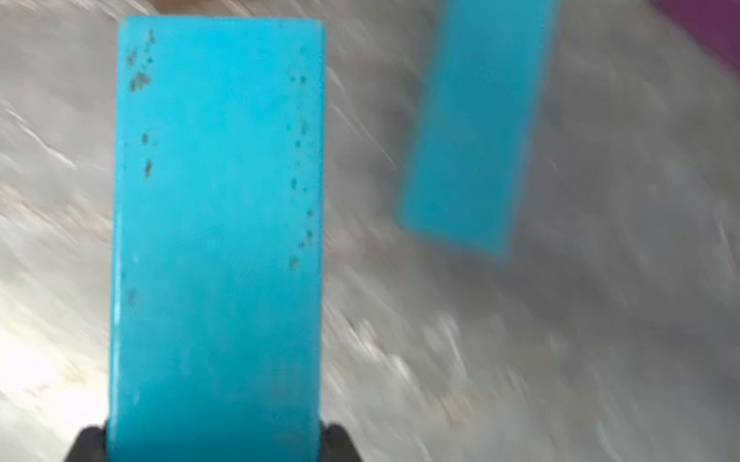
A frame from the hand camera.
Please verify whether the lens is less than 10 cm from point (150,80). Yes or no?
yes
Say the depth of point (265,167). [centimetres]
It's roughly 8.3 cm from the lens.
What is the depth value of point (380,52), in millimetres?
Roughly 205 mm.
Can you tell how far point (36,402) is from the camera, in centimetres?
About 19.3 cm from the camera.
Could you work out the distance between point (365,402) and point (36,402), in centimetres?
roughly 10.7 cm
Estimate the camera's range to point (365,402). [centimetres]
Close to 21.2 cm.
